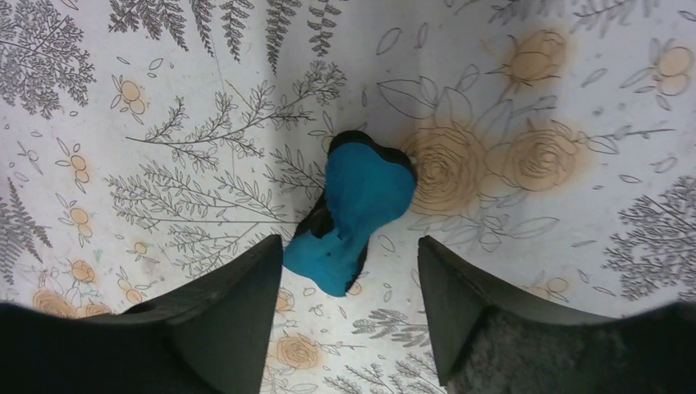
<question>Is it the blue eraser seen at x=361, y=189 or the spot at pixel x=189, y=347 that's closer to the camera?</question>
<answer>The spot at pixel x=189, y=347 is in front.</answer>
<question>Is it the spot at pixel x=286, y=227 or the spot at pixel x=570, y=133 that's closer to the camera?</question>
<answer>The spot at pixel x=570, y=133 is in front.</answer>
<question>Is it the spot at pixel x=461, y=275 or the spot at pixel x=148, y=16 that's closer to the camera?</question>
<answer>The spot at pixel x=461, y=275 is in front.</answer>
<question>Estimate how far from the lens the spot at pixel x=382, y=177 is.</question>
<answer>Around 142 millimeters.</answer>
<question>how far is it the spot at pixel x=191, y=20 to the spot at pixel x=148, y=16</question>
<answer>Around 22 millimeters, point to point.</answer>
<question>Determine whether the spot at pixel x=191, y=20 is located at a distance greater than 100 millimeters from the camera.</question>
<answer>Yes.</answer>
